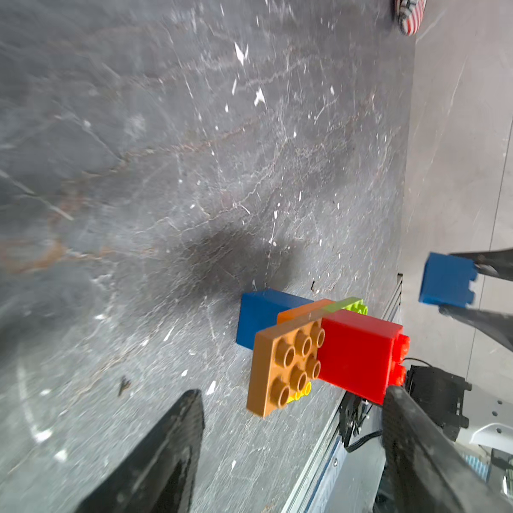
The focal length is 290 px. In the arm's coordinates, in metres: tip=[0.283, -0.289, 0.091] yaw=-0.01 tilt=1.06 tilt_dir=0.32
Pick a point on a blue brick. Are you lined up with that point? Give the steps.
Blue brick: at (449, 276)
Where the gripper would land if it went straight down: (152, 347)
Gap right in the image ≈ 0.147 m
Gap up in the image ≈ 0.010 m
Image right, in the arm's axes = (cos(yaw), sin(yaw)) = (cos(-0.01), sin(-0.01)) = (1.000, -0.010)
Image up, in the arm's axes = (-sin(yaw), cos(yaw)) = (0.010, 1.000)
Move = gap right * image right + gap up * image up = 0.147 * (1.000, -0.010) + 0.010 * (0.010, 1.000) = (0.147, 0.009) m
Target = tip + move = (0.283, -0.289) + (0.147, 0.009) = (0.430, -0.280) m
Length of the move = sqrt(0.147^2 + 0.009^2) = 0.147 m
Lined up (within 0.02 m)? 0.147 >= 0.02, so no
